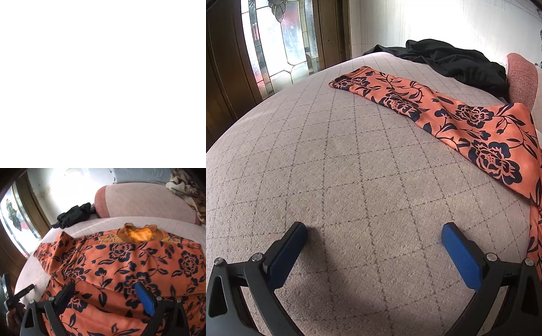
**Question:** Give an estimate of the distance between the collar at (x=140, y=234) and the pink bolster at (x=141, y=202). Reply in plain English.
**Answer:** distance from the collar at (x=140, y=234) to the pink bolster at (x=141, y=202) is roughly 11.1 inches

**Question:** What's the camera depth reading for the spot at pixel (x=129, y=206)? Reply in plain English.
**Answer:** Looking through the camera, the spot at pixel (x=129, y=206) is about 14.7 inches away.

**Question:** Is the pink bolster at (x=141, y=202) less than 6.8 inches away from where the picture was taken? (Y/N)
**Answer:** N.

